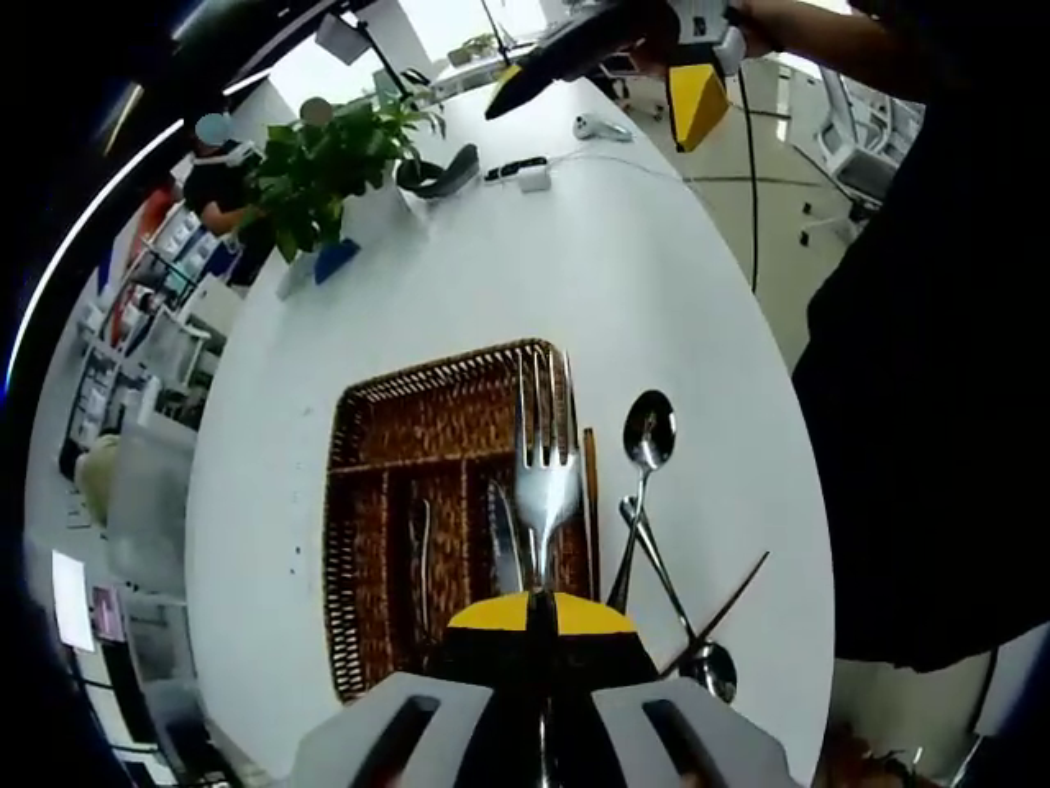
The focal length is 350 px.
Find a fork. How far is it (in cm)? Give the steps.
Pixel: (548, 488)
Endpoints: (515, 470), (579, 470)
Size in pixels = 579 - 515 = 64 px
Physical size: about 2.6 cm
Distance = focal length * physical size / size in pixels = 350 * 2.6 / 64 = 14.2 cm
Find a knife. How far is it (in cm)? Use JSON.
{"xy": [501, 521], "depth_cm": 28.9}
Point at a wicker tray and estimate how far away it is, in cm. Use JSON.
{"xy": [424, 430], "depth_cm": 34.5}
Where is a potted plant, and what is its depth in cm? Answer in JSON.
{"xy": [312, 197], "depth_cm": 36.5}
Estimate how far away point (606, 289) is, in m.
0.360
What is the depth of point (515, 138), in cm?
58.1
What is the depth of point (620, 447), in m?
0.296
